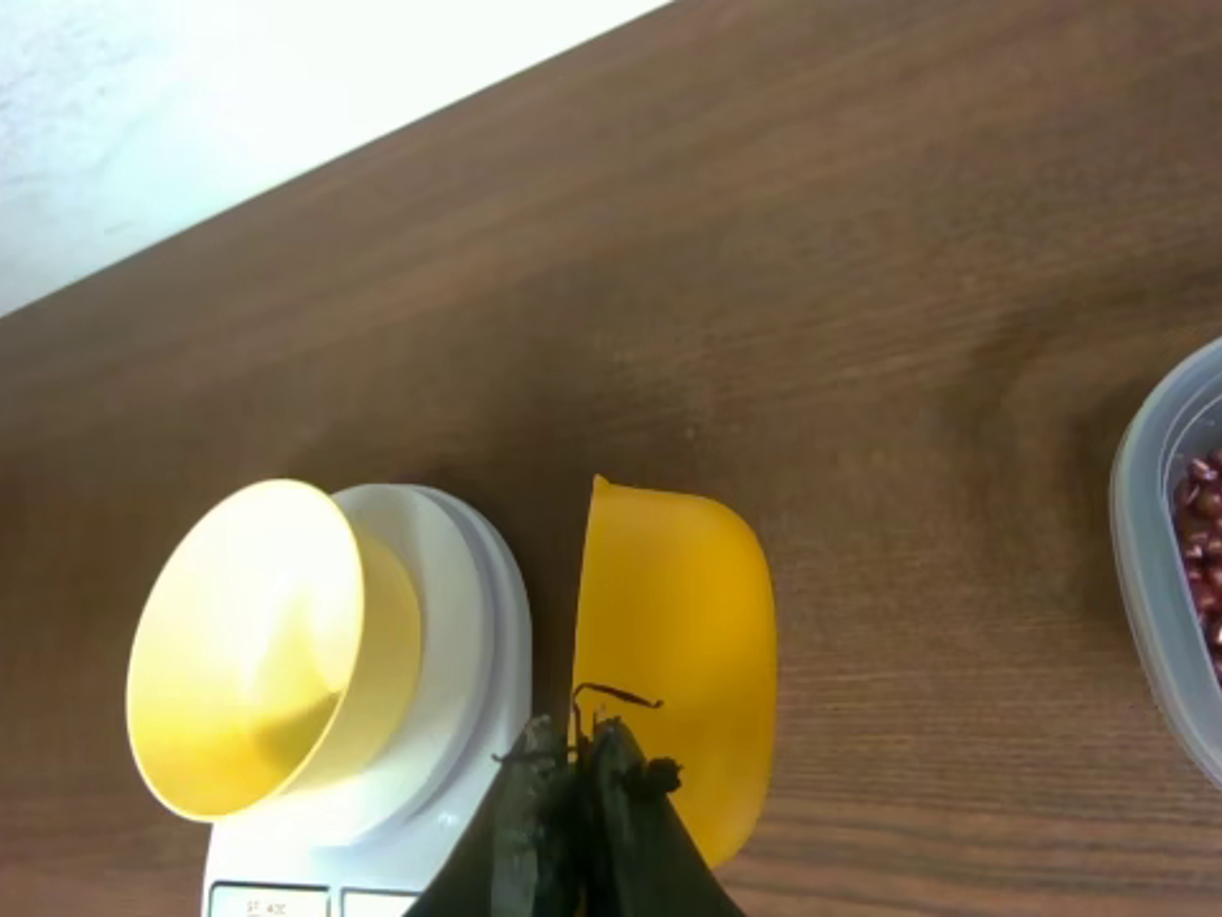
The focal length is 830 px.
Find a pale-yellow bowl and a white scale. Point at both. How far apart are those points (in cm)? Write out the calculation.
Pale-yellow bowl: at (278, 635), depth: about 34.2 cm
White scale: at (334, 854), depth: about 31.3 cm
Offset in the image plane: about 8.3 cm
Depth offset = 34.2 - 31.3 = 2.9 cm
Distance = sqrt(offset in the image plane^2 + depth offset^2) = sqrt(8.3^2 + 2.9^2) = 8.8 cm
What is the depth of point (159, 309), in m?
0.589
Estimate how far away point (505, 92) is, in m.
0.479
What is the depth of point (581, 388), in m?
0.369
